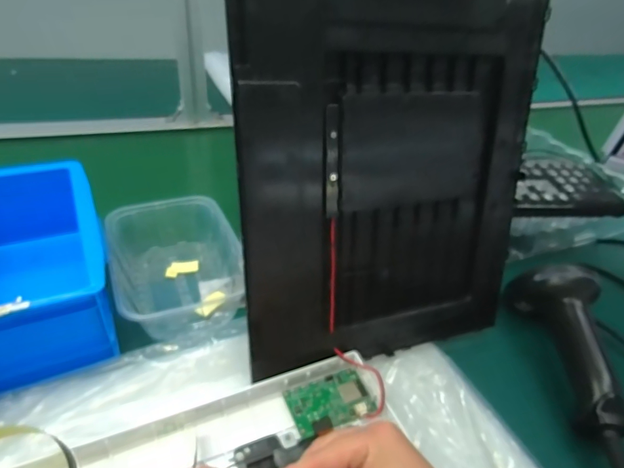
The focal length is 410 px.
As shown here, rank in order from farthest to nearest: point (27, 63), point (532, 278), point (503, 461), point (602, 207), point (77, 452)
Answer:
point (27, 63) > point (602, 207) > point (532, 278) > point (503, 461) > point (77, 452)

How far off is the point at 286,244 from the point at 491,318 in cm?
23.2

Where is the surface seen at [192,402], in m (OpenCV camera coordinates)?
(-0.095, 0.134, 0.317)

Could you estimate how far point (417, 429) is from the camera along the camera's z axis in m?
0.308

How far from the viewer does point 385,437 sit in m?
0.216

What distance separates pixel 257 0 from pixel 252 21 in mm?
10

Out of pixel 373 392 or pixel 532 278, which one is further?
pixel 532 278

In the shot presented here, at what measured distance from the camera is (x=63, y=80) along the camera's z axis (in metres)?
1.371

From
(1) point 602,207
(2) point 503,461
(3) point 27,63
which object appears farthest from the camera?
(3) point 27,63

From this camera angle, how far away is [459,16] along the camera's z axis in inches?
11.21

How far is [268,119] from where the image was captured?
0.255 metres

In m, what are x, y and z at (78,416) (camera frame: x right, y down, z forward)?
(-0.166, 0.130, 0.282)

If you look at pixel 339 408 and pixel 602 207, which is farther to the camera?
pixel 602 207

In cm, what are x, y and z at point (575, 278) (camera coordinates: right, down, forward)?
(24.4, 4.3, 38.1)

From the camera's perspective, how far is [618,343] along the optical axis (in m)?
0.405

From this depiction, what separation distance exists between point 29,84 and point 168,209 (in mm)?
1237

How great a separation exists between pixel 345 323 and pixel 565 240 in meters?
0.373

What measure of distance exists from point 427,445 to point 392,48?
283 mm

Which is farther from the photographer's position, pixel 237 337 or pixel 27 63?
pixel 27 63

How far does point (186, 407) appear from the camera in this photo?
1.032 feet

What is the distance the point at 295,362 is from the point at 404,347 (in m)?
0.112

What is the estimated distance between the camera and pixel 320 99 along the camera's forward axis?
266mm

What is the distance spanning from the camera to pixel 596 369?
33.1 centimetres
